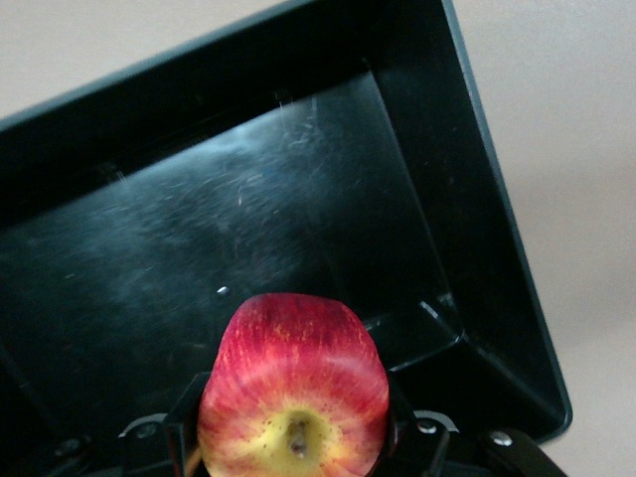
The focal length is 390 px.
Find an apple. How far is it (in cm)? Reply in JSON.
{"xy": [294, 406], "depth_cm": 11.5}
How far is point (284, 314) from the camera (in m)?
0.135
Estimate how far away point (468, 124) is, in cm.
17.0
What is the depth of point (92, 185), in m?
0.242
